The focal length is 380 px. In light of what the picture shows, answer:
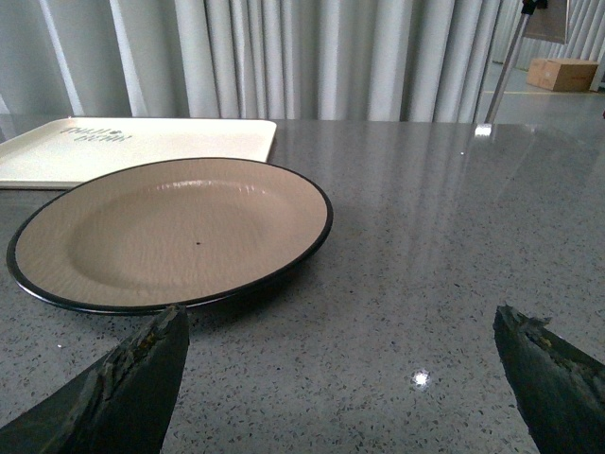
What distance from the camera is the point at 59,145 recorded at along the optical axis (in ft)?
1.845

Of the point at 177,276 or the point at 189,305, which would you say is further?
the point at 177,276

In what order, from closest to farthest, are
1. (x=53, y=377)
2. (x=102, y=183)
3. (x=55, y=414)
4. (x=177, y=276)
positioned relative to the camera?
(x=55, y=414) → (x=53, y=377) → (x=177, y=276) → (x=102, y=183)

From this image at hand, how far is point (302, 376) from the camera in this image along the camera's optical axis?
0.211m

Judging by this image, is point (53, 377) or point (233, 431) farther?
point (53, 377)

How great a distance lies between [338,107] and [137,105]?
376 mm

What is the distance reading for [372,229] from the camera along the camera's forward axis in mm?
357

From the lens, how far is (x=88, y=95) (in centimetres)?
70.3

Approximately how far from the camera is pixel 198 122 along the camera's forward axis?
0.662 m

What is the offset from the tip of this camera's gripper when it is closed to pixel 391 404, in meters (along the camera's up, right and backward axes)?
(-0.068, 0.039, -0.096)

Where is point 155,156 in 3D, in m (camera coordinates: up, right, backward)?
(0.105, -0.206, -0.526)

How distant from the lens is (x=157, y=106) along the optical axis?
0.705 meters

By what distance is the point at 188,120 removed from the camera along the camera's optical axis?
67.4 cm

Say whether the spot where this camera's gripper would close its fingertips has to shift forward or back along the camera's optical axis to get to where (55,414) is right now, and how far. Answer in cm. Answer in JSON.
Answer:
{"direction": "back", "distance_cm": 3.8}

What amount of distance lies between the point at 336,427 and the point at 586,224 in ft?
1.104

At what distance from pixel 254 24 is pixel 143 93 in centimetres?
23.7

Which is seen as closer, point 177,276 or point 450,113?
point 177,276

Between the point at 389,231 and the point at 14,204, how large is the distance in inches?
15.26

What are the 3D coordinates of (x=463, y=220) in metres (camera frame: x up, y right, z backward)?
(0.011, 0.159, -0.372)

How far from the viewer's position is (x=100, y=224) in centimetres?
29.5

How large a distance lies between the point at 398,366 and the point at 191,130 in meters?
0.532

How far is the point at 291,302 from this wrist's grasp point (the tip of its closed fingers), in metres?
0.167

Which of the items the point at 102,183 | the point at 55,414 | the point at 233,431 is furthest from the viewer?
the point at 102,183

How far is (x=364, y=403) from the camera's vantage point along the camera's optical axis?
197 mm

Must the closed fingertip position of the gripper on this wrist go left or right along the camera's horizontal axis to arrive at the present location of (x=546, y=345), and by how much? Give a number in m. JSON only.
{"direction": "right", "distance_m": 0.045}

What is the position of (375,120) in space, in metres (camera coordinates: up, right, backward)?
(0.213, 0.140, -0.721)

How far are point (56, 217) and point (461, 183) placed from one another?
1.366 ft
